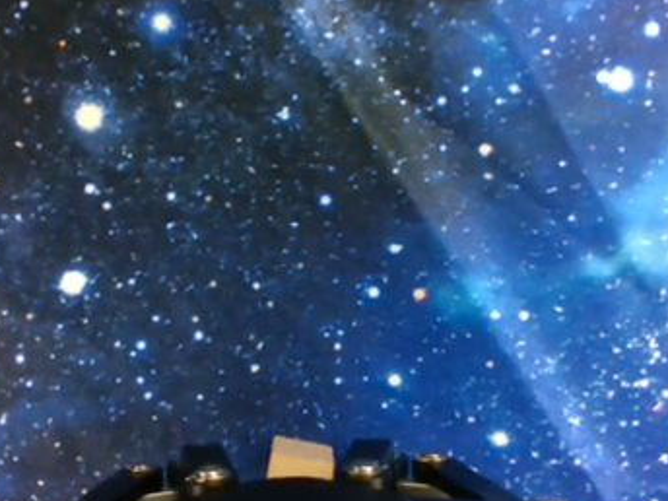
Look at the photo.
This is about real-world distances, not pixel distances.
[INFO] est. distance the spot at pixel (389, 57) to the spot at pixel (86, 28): 0.10 m
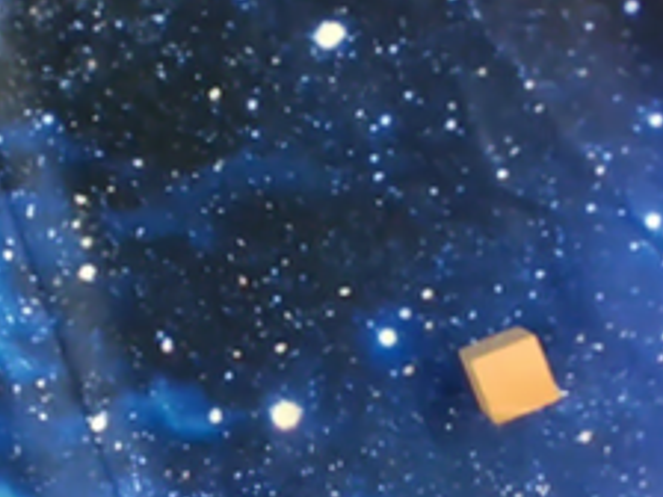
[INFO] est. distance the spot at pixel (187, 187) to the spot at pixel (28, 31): 0.07 m
